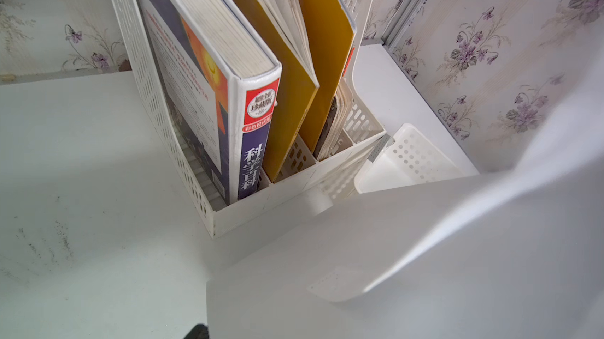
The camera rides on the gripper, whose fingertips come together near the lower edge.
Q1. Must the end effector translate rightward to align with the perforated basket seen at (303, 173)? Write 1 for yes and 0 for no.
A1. 1

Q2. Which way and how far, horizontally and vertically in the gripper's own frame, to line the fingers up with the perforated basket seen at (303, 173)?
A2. right 0.7 inches; down 1.2 inches

